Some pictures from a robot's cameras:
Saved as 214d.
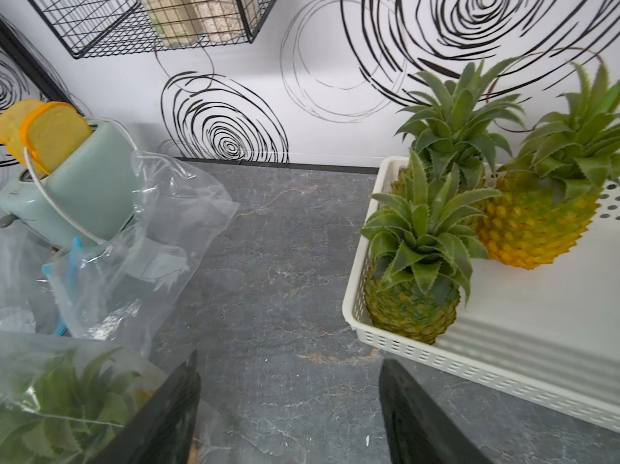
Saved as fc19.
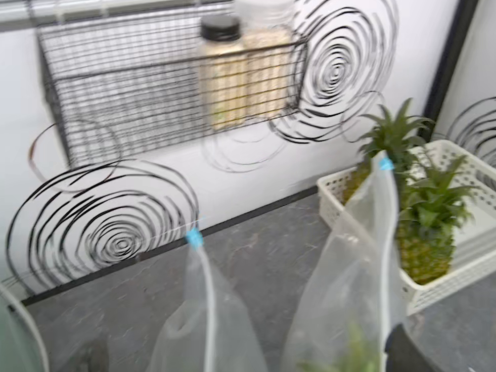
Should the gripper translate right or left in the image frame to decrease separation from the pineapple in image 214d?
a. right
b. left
a.
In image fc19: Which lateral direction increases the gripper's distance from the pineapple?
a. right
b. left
b.
